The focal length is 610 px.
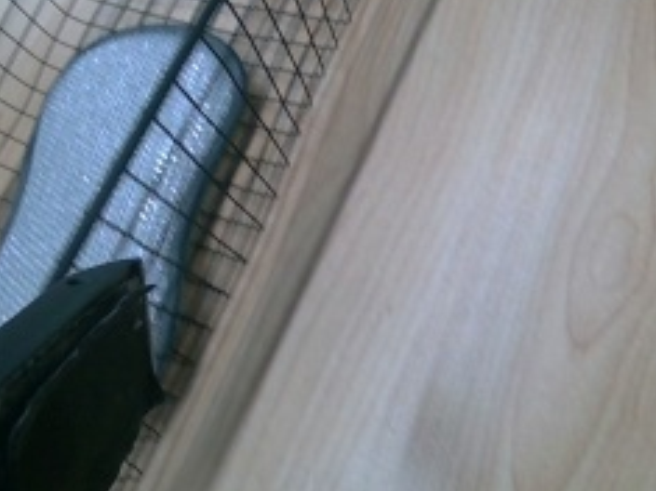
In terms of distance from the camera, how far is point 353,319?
203 millimetres

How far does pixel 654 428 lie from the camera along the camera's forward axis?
6.40 inches

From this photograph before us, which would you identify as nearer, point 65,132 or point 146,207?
point 146,207

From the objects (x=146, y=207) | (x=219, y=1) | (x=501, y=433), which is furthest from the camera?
(x=146, y=207)

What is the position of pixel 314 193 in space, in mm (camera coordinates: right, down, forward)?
(-5, -19, 224)

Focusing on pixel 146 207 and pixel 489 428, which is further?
pixel 146 207

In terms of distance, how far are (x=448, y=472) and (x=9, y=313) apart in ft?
0.539

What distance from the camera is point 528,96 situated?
0.210 m

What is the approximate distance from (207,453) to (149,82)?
145mm

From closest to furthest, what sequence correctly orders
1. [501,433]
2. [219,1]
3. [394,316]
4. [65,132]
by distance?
[219,1] < [501,433] < [394,316] < [65,132]

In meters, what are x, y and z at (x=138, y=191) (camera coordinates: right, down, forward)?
(-0.070, -0.020, 0.227)

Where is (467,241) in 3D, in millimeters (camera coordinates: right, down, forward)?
(46, -1, 199)

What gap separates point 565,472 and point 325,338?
3.29 inches

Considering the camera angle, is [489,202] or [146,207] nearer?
[489,202]

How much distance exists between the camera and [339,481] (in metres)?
0.187

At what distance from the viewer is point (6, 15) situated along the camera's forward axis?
1.044 feet

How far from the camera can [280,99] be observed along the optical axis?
0.241 meters

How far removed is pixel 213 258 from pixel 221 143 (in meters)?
0.043

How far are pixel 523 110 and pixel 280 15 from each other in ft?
0.374

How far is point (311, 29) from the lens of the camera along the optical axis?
251 mm

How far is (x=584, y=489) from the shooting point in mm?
163

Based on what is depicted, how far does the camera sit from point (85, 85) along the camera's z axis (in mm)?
256

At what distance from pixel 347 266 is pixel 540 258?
0.064 meters
